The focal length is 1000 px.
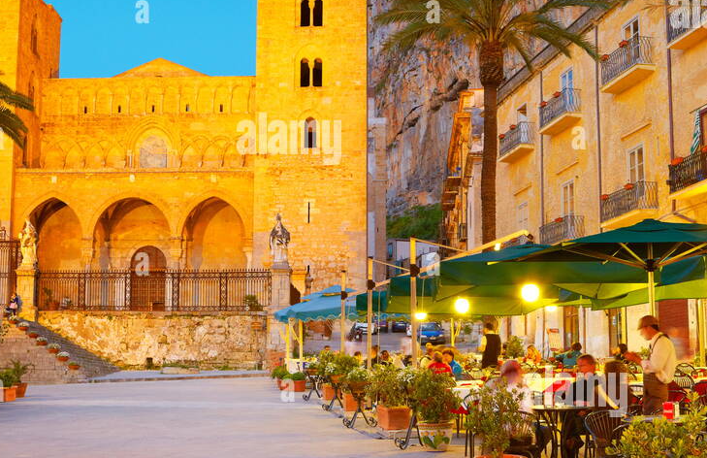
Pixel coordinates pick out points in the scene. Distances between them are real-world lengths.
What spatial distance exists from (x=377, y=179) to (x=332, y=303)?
108 ft

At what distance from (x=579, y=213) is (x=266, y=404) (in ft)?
40.1

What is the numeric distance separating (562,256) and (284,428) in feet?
18.7

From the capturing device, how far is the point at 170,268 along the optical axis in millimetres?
44247

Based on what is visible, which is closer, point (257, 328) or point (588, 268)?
point (588, 268)

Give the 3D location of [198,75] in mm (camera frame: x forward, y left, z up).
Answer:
(49458, 7800, 7725)

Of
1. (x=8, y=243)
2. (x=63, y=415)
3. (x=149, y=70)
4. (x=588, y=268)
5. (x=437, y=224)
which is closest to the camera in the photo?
(x=588, y=268)

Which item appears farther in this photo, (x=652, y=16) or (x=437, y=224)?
(x=437, y=224)

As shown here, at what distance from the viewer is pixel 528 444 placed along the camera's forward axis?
29.4ft

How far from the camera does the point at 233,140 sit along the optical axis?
159 ft

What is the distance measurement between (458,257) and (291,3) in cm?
3442

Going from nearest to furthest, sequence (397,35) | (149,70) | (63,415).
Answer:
(63,415), (397,35), (149,70)

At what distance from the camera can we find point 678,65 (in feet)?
75.2

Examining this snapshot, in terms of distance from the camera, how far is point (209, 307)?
3428 centimetres

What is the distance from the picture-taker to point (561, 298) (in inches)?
676

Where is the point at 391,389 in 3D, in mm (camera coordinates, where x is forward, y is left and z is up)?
(13150, -483, -2085)

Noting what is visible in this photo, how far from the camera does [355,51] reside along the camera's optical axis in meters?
44.2

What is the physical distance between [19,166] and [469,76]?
43.2 metres

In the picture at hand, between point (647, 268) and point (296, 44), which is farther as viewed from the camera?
point (296, 44)

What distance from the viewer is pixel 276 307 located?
3321 centimetres

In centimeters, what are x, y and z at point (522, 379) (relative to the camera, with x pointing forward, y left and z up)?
(1186, -195, -175)

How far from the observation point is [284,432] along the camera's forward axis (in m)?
14.1

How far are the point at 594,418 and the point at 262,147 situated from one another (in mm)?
36459
